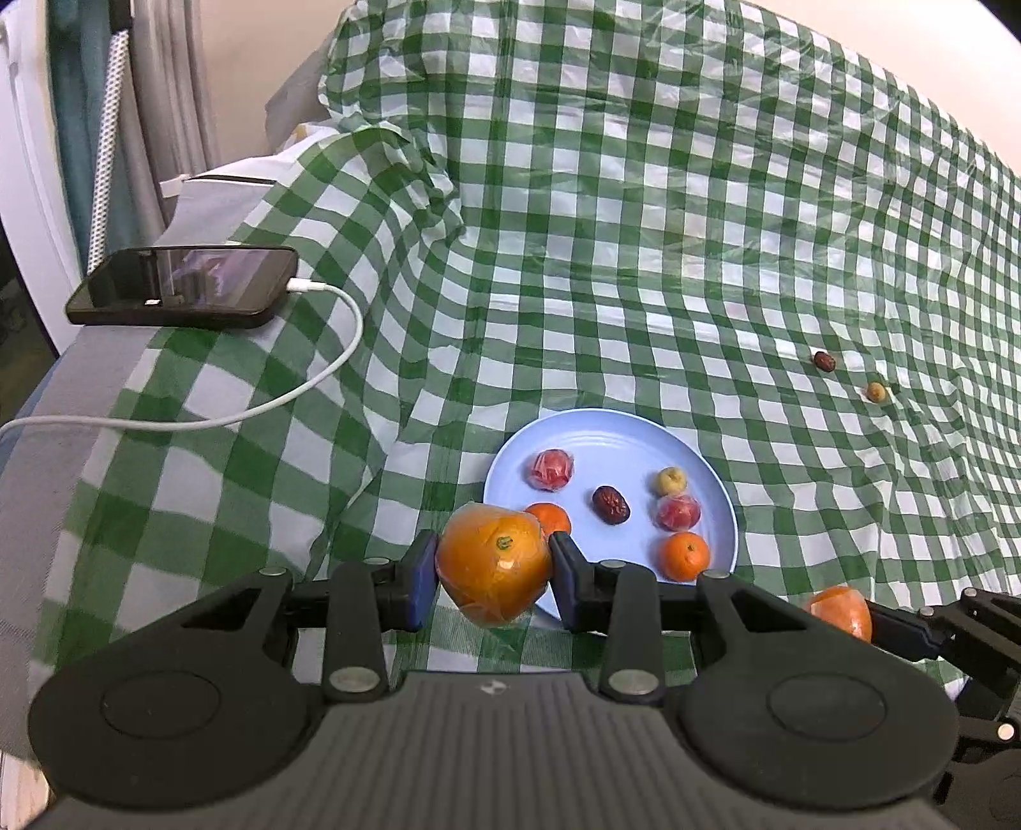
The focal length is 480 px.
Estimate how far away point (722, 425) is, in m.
0.434
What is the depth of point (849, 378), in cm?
50.6
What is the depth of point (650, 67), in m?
0.442
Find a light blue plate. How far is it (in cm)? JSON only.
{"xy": [622, 451], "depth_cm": 39.6}
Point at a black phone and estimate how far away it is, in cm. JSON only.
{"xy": [217, 286], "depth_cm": 23.7}
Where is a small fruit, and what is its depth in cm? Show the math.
Pixel: (611, 508)
Edges: (598, 488), (621, 522)
Span in the image = √((621 - 598)² + (522 - 488)²) = 41 px
Real span ≈ 3.2 cm
Depth = focal length × real span / span in the image = 480 × 3.2 / 41 = 37.5 cm
